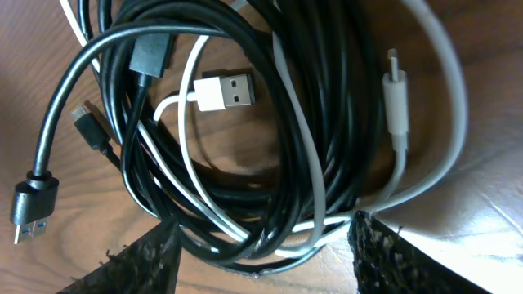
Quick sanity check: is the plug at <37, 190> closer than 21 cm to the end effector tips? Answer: yes
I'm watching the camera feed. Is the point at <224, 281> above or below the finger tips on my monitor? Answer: below
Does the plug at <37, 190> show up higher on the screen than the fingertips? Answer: yes
